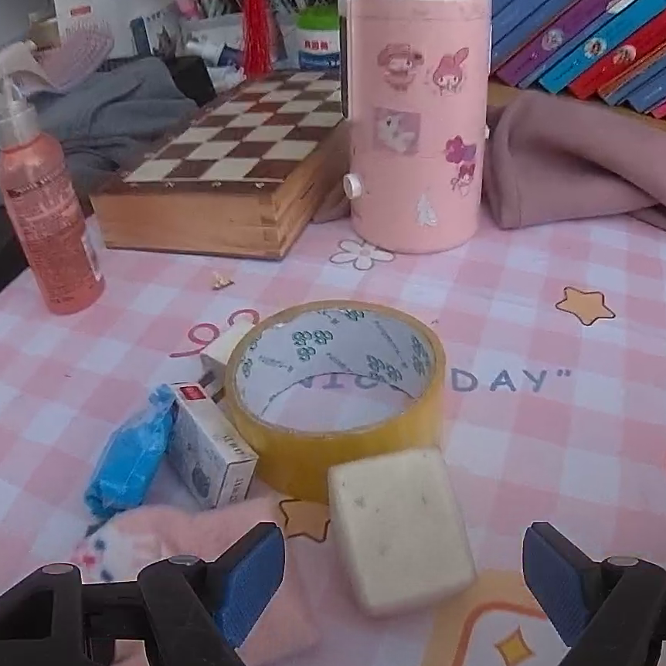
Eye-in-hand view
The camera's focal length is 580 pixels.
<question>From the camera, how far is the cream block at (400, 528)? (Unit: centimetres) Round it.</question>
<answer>About 19 centimetres.</answer>
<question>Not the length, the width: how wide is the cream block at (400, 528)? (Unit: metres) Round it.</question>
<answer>0.04 metres, roughly.</answer>
